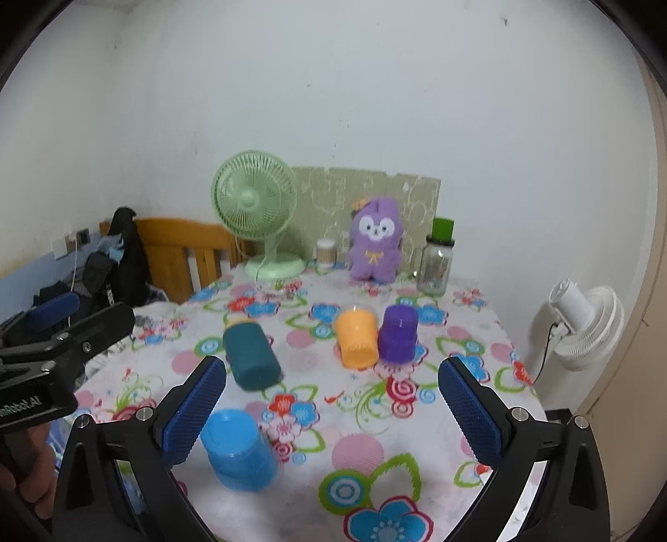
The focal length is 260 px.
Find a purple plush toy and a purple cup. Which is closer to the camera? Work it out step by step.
Purple plush toy: at (376, 230), depth ≈ 63.2 cm
Purple cup: at (397, 335), depth ≈ 36.0 cm
Comparison: 36.0 < 63.2
Closer to the camera: purple cup
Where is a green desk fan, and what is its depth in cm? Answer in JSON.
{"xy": [253, 189], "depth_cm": 52.3}
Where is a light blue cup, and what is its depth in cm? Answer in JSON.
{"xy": [244, 462], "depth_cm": 16.5}
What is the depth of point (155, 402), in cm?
26.6
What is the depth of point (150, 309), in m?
0.670
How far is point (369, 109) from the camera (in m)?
0.577
